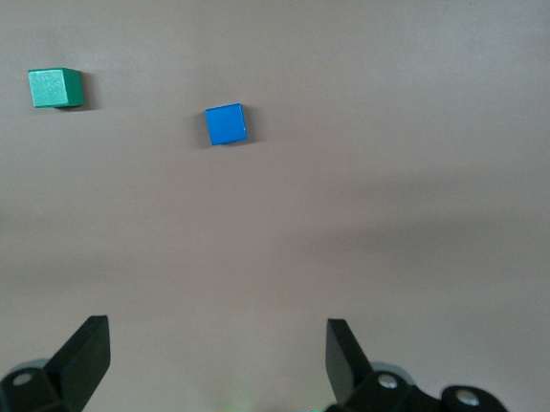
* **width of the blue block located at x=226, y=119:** 51 millimetres
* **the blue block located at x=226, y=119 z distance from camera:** 505 millimetres
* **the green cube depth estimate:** 494 millimetres
